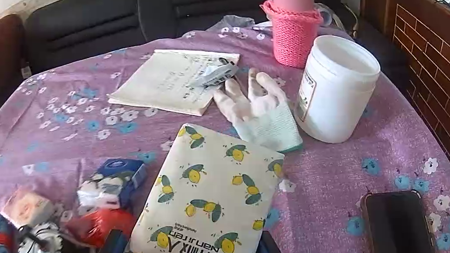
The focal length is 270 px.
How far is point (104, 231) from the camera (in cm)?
23.6
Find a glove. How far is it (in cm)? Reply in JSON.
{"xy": [262, 113], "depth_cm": 31.2}
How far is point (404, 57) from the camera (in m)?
0.765
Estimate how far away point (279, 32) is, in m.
0.384
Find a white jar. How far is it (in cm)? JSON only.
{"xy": [337, 91], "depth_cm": 23.8}
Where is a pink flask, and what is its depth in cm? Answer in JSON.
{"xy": [293, 26], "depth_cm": 35.6}
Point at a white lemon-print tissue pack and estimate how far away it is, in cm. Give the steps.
Location: (210, 205)
Edges: (148, 195), (262, 233)
Apparent size = √((262 - 148)² + (233 - 195)²) = 120 px
Actual size ≈ 5.3 cm
Depth = focal length × actual size / apparent size = 270 × 5.3 / 120 = 11.9 cm
